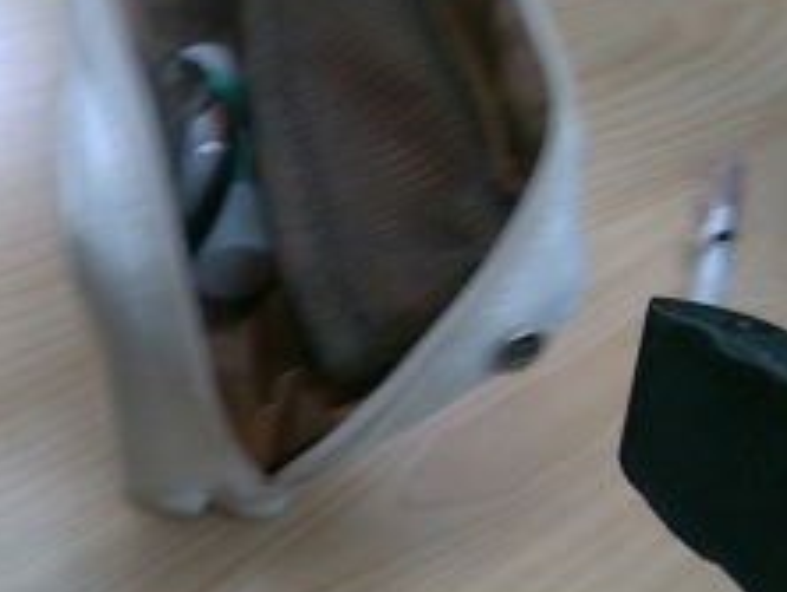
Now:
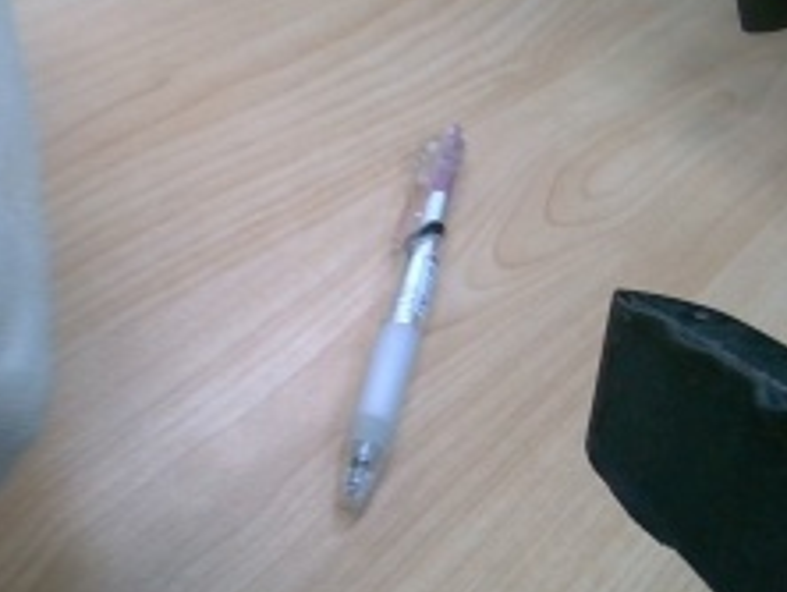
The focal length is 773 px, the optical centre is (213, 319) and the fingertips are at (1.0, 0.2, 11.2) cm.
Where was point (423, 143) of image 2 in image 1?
[703, 165]
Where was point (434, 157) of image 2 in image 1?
[721, 176]
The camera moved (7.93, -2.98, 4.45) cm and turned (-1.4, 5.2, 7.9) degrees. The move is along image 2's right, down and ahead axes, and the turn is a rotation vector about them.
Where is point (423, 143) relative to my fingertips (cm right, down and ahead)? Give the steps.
In image 1: (703, 165)
Lens distortion: small
Without the rotation = (703, 165) rotated by (1.4, -5.2, -7.9) degrees = (587, 95)
Parallax in x = 587 - 423 = 164 px
Pixels from centre = 587 - 213 = 374 px
Depth = (focal length * move right - pixels from centre * move ahead) / parallax = (773 * 7.93 - 374 * 4.45) / 164 = (6129.89 - 1664.3) / 164 = 4465.59 / 164 = 27.2 cm
Right of the camera = (x - centre x) * depth / focal length = (423 - 213) * 27.2 / 773 = 7.4 cm
Down from the camera = (y - centre y) * depth / focal length = (143 - 319) * 27.2 / 773 = -6.2 cm
From the fingertips = (right, down, depth) - fingertips = (7.4, -6.2, 27.2) - (1.0, 0.2, 11.2) = (6.4, -6.4, 16.0) cm
Between the fingers? no
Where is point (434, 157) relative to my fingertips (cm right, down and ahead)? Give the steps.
In image 1: (721, 176)
Lens distortion: small
Without the rotation = (721, 176) rotated by (1.4, -5.2, -7.9) degrees = (605, 104)
Parallax in x = 605 - 434 = 171 px
Pixels from centre = 605 - 213 = 392 px
Depth = (focal length * move right - pixels from centre * move ahead) / parallax = (773 * 7.93 - 392 * 4.45) / 171 = (6129.89 - 1744.4) / 171 = 4385.49 / 171 = 25.6 cm
Right of the camera = (x - centre x) * depth / focal length = (434 - 213) * 25.6 / 773 = 7.3 cm
Down from the camera = (y - centre y) * depth / focal length = (157 - 319) * 25.6 / 773 = -5.4 cm
From the fingertips = (right, down, depth) - fingertips = (7.3, -5.4, 25.6) - (1.0, 0.2, 11.2) = (6.3, -5.6, 14.4) cm
Between the fingers? no
